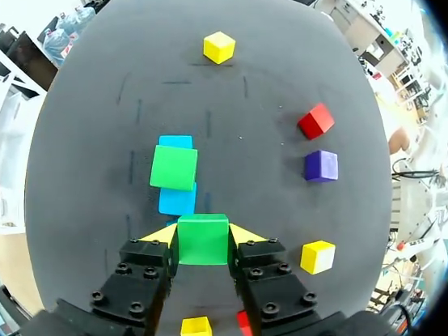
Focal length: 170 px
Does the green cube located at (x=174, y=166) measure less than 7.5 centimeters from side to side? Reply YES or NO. YES
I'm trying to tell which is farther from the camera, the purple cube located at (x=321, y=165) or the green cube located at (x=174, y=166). the purple cube
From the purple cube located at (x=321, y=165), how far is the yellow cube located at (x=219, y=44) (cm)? roughly 18.4 centimeters
